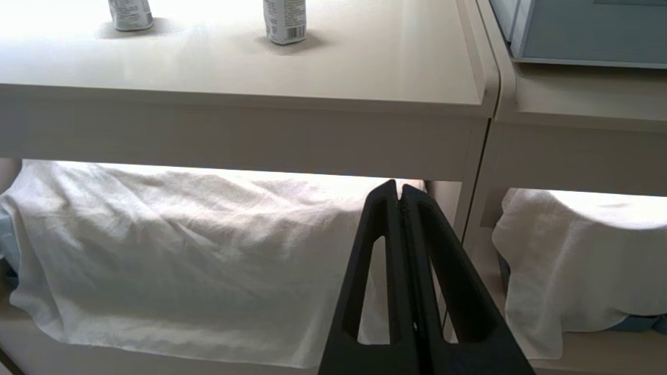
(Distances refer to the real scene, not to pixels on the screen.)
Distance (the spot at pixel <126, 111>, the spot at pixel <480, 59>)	14.9 inches
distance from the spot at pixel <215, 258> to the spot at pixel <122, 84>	15.0 inches
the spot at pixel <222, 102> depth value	20.1 inches
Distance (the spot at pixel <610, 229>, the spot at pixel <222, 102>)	23.3 inches
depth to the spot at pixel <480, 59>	19.6 inches
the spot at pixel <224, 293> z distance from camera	33.1 inches
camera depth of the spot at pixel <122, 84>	20.5 inches
